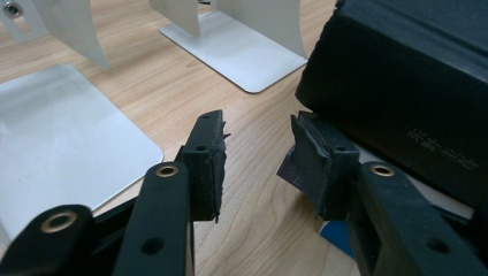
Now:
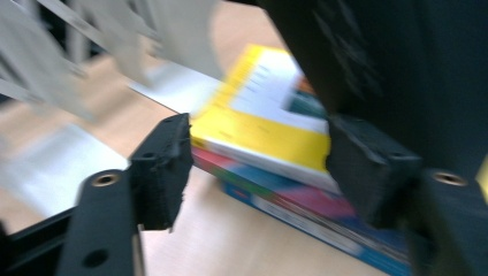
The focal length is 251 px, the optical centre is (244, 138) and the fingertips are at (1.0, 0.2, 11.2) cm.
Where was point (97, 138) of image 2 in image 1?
[106, 95]
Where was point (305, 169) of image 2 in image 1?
out of view
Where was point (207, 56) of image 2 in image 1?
[290, 26]
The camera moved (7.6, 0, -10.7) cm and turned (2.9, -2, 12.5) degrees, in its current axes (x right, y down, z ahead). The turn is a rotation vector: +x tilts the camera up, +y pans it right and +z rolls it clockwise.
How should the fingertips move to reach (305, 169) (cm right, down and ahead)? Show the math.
Match in image 1: out of view, so can't triangulate
Depth by eye: about 17.9 cm
Right of the camera = (x - centre x) * depth / focal length = (305 - 244) * 17.9 / 251 = 4.4 cm
Down from the camera = (y - centre y) * depth / focal length = (169 - 138) * 17.9 / 251 = 2.2 cm
Offset = (right, down, depth) - fingertips = (4.4, 2.2, 17.9) - (1.0, 0.2, 11.2) = (3.4, 2.0, 6.7) cm
Between the fingers? no
